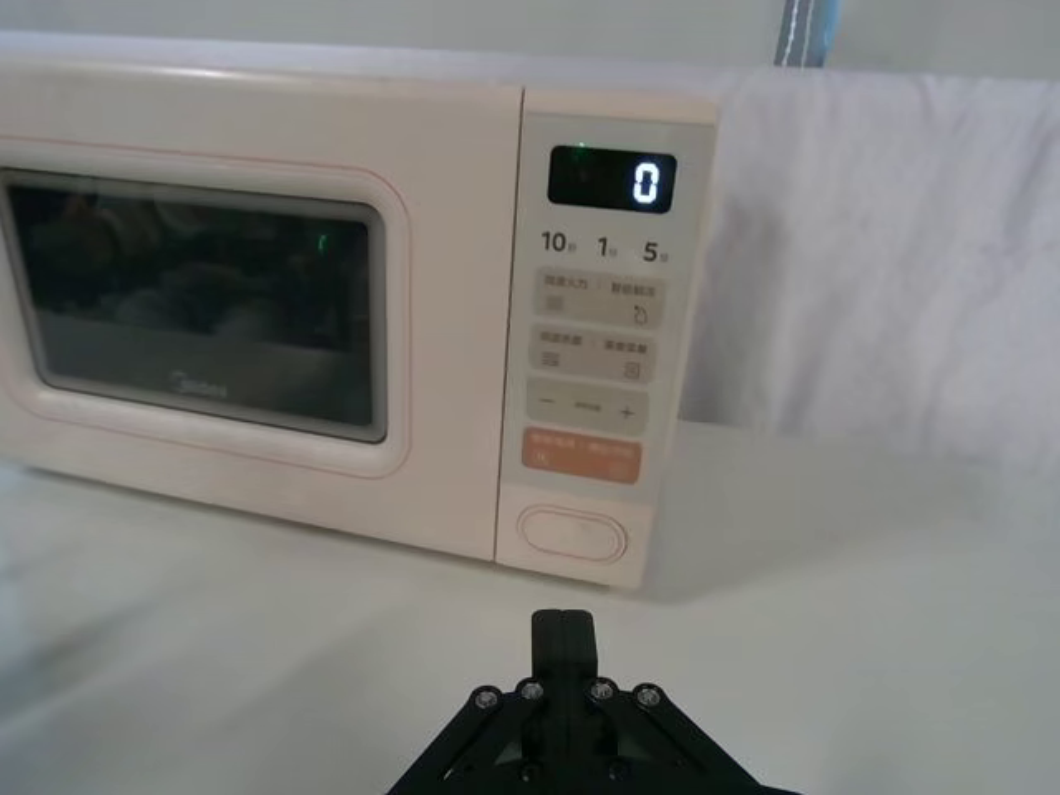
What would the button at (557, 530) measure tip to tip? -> 58 mm, roughly.
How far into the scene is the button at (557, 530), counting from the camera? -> That's 341 mm.
